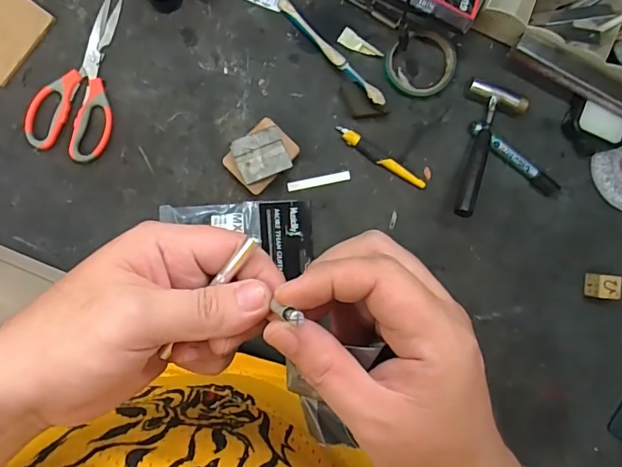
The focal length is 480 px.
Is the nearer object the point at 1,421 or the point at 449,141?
the point at 1,421

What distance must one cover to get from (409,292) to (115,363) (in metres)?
0.136

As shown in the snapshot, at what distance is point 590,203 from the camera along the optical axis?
0.630 m

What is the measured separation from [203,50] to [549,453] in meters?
0.680

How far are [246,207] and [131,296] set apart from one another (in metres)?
0.382

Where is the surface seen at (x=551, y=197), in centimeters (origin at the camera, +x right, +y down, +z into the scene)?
(31.6, -4.7, 62.7)

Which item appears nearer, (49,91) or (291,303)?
(291,303)

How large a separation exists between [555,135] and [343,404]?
559 mm

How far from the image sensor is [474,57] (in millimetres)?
622

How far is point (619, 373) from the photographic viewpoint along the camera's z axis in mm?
646

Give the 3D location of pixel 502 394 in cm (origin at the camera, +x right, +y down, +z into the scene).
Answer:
(25.5, 21.5, 63.7)

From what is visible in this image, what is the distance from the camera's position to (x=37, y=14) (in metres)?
0.571

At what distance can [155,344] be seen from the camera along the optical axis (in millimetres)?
222

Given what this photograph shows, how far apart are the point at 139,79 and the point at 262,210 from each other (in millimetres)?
219

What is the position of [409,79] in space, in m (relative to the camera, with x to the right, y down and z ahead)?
(0.127, -0.200, 0.617)

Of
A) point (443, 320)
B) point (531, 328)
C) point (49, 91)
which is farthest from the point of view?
point (531, 328)

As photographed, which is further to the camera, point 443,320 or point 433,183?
point 433,183

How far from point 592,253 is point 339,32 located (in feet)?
1.451

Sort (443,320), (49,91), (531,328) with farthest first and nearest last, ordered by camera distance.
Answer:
(531,328)
(49,91)
(443,320)

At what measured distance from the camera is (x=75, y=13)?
22.70 inches

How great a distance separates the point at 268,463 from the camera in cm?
29.3

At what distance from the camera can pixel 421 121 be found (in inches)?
24.45

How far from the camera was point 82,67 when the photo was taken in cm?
57.5
